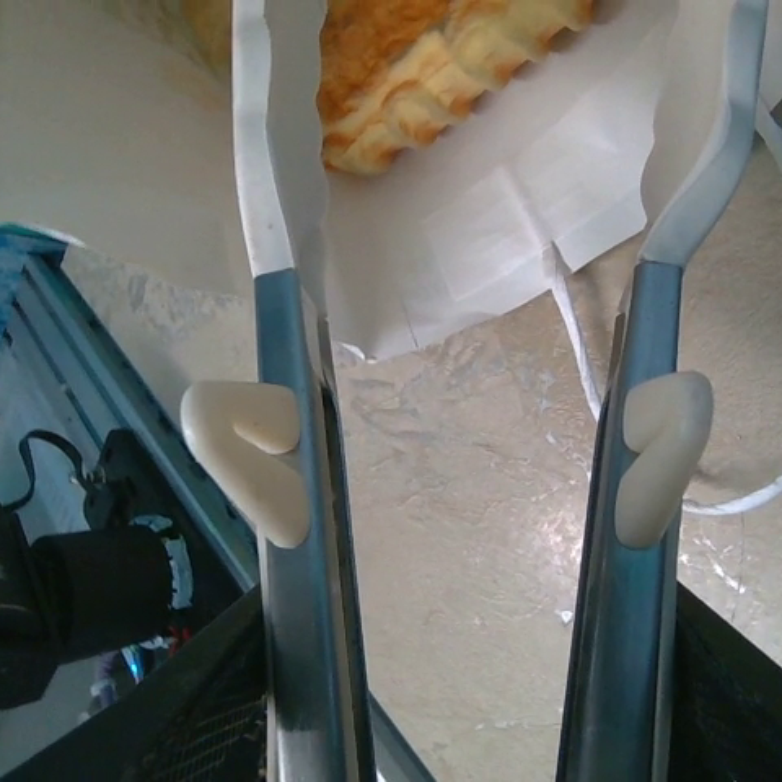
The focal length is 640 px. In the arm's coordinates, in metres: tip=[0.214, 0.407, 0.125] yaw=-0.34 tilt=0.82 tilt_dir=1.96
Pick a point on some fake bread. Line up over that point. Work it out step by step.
Fake bread: pixel (424, 67)
Going straight down, the gripper lands at: (466, 604)
Error right in the image ~ -0.062 m
Error up in the image ~ 0.143 m
Image right, in the arm's axes = (cos(yaw), sin(yaw)) = (cos(-0.34), sin(-0.34)) = (0.943, -0.333)
Image up, in the arm's axes = (-sin(yaw), cos(yaw)) = (0.333, 0.943)
Move = error right * image right + error up * image up = -0.062 * (0.943, -0.333) + 0.143 * (0.333, 0.943) = (-0.011, 0.155) m
New position = tip + move = (0.214, 0.407) + (-0.011, 0.155) = (0.203, 0.562) m
Length of the move = sqrt((-0.011)**2 + 0.155**2) = 0.155 m
Already lined up (within 0.02 m)? 0.155 >= 0.02, so no
